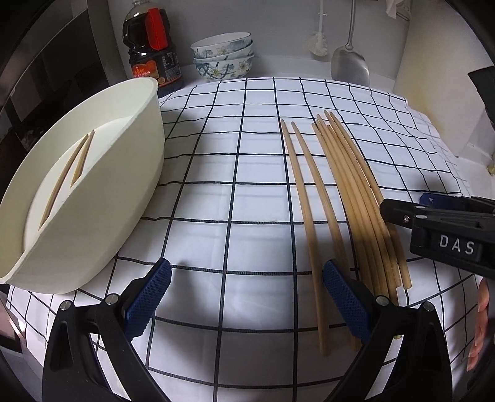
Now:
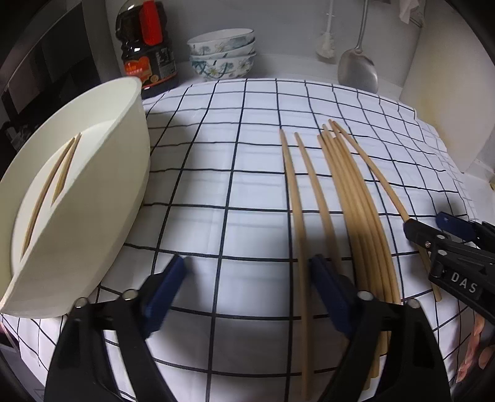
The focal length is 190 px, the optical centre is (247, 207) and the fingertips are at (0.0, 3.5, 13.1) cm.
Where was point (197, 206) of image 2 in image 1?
[207, 182]
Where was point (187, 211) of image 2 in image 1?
[199, 186]
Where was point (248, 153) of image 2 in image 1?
[251, 140]
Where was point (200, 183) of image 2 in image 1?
[209, 164]
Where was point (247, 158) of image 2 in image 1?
[250, 144]
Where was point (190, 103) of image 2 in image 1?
[196, 101]
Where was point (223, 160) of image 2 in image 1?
[229, 146]
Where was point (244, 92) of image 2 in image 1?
[245, 90]
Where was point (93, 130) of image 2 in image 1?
[107, 126]
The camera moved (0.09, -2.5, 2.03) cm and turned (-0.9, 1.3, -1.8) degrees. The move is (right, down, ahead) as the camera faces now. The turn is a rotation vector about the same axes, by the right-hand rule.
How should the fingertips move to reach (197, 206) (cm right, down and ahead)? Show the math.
In image 1: (207, 182)
Lens distortion: small
Corrected for the turn = (207, 182) rotated by (0.9, -1.3, 1.8) degrees = (203, 178)
Disparity in y = 178 - 206 = -28 px
Pixels from centre = 178 - 207 = -29 px
Depth = (focal length × move down - pixels from centre × move ahead) / disparity = (190 × (-2.5) - (-29) × 2.03) / (-28) = (-475 - (-58.87)) / (-28) = -416.13 / (-28) = 14.9 cm
Right of the camera ≈ -4.1 cm
Down from the camera ≈ 0.0 cm
From the fingertips = (right, down, depth) - fingertips = (-4.1, 0.0, 14.9) - (0.0, 3.5, 13.1) = (-4.1, -3.5, 1.8) cm
Would closing now pinch that exact spot? no
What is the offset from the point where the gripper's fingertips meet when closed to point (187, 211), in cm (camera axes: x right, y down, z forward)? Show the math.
In image 1: (199, 186)
Lens distortion: small
Corrected for the turn = (199, 186) rotated by (0.9, -1.3, 1.8) degrees = (195, 181)
Disparity in y = 181 - 211 = -30 px
Pixels from centre = 181 - 207 = -26 px
Depth = (focal length × move down - pixels from centre × move ahead) / disparity = (190 × (-2.5) - (-26) × 2.03) / (-30) = (-475 - (-52.78)) / (-30) = -422.22 / (-30) = 14.1 cm
Right of the camera ≈ -4.7 cm
Down from the camera ≈ 0.4 cm
From the fingertips = (right, down, depth) - fingertips = (-4.7, 0.4, 14.1) - (0.0, 3.5, 13.1) = (-4.7, -3.1, 1.0) cm
Would closing now pinch that exact spot? no
